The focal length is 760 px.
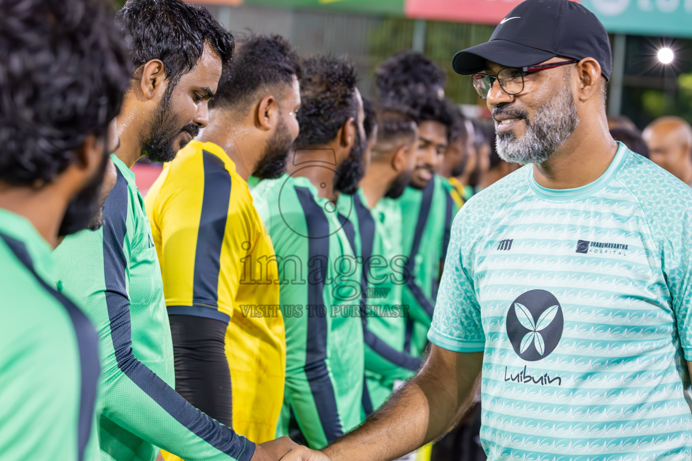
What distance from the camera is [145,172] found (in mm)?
9575

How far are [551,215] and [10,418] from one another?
1.44m

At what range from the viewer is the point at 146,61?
207cm

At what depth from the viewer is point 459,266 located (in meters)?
2.14

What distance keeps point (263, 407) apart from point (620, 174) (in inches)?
56.6

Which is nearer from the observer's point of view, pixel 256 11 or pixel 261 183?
pixel 261 183

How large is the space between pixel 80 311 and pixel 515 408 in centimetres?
123

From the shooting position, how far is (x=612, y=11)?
34.0 ft

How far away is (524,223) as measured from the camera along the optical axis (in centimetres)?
199

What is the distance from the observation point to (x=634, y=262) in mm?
1824

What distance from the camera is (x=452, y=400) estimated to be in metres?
2.18

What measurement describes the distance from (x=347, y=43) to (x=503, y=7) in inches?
89.0

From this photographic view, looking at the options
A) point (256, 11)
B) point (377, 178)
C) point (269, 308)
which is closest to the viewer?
point (269, 308)

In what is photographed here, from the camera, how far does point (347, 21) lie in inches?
432

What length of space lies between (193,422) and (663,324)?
1.13 meters

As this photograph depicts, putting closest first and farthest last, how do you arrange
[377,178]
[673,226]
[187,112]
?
[673,226] → [187,112] → [377,178]

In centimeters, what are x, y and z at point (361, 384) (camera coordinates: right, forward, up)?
(7, 337, -68)

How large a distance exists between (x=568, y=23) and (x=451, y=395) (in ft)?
3.51

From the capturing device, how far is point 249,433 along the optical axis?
2.65 m

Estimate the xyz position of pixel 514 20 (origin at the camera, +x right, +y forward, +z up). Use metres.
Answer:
(0.46, 2.08, 0.57)

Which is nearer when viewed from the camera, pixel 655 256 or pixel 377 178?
pixel 655 256

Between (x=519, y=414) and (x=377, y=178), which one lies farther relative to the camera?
(x=377, y=178)

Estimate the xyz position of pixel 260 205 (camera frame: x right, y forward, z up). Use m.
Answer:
(-0.33, 2.97, 0.10)
